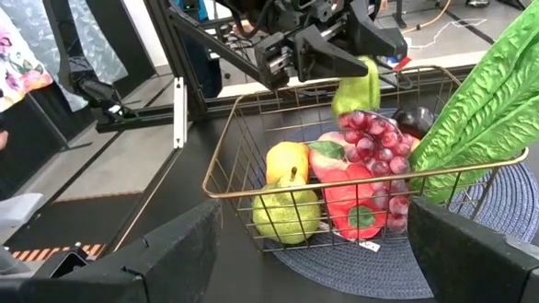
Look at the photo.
(1) whats the distance gripper tips -> the yellowish fruit
[A] 230 millimetres
[B] 50 millimetres
[C] 23 millimetres
[D] 107 millimetres
Solution: A
(2) I'm trying to aim at the small green pear — tell me the sideways and up/down shift.
[A] right: 61 millimetres / up: 17 millimetres
[B] left: 61 millimetres / up: 17 millimetres
Solution: A
(3) How far must I push the gripper forward so the fingertips line up with the red pepper?
[A] 182 millimetres
[B] 279 millimetres
Solution: A
(4) Should the end effector go left or right so it's aligned with the red pepper?
[A] left
[B] right
Solution: B
(5) how far ahead of the gripper tips is the small green pear along its axis
[A] 146 millimetres
[B] 238 millimetres
Solution: B
